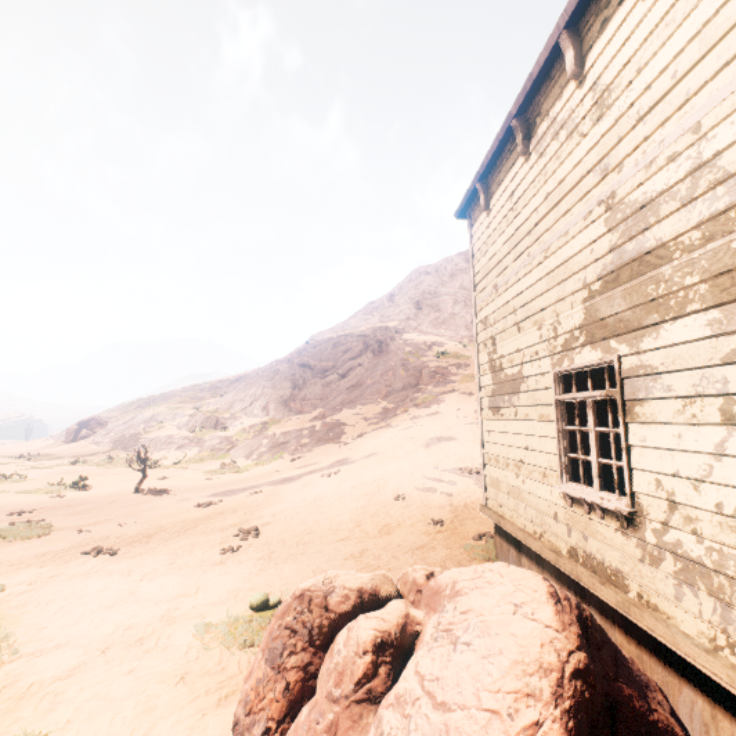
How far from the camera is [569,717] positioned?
221 cm

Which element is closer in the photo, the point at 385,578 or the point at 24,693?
the point at 385,578

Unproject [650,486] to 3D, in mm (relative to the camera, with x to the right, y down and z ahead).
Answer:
(2525, 1049, 3926)

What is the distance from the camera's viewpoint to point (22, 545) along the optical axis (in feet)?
34.2

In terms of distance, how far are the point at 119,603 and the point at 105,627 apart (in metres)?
0.87

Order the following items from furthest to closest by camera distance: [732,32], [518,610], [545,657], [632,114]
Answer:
[632,114] > [732,32] > [518,610] > [545,657]

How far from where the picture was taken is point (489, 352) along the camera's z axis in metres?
8.24

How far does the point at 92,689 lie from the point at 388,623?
4.03m

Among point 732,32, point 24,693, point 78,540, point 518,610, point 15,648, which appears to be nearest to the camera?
point 518,610

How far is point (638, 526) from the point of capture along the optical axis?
13.5 ft

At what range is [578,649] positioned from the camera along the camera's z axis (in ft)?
8.28

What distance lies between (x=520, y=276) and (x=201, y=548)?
867cm

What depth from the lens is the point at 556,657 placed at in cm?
242

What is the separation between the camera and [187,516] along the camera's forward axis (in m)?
12.7

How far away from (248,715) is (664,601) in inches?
138

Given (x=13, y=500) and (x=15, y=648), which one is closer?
(x=15, y=648)

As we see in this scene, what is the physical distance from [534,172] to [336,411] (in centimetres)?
2453

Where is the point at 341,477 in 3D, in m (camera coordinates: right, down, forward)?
(-0.91, 3.76, 15.33)

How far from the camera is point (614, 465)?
454cm

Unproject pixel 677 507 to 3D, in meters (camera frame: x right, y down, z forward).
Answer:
(2.55, 1.14, 3.63)

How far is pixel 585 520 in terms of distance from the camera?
5042 millimetres

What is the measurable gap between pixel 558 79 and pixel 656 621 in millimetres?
5967

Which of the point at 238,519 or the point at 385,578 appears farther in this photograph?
the point at 238,519
